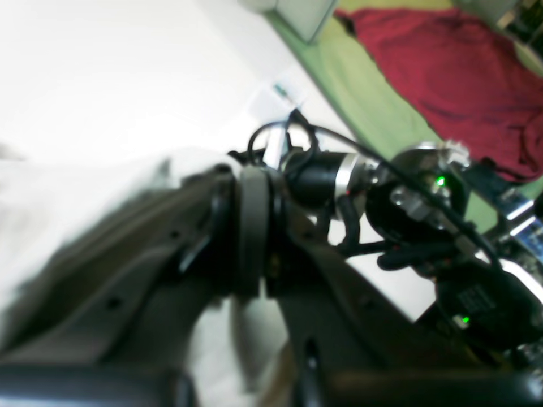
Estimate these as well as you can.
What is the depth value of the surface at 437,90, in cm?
62.5 centimetres

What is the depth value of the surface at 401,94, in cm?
57.1 centimetres

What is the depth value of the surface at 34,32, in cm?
33.6 centimetres

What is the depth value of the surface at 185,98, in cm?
37.9 centimetres

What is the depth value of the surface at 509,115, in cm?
67.7 centimetres

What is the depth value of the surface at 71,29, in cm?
36.0 centimetres

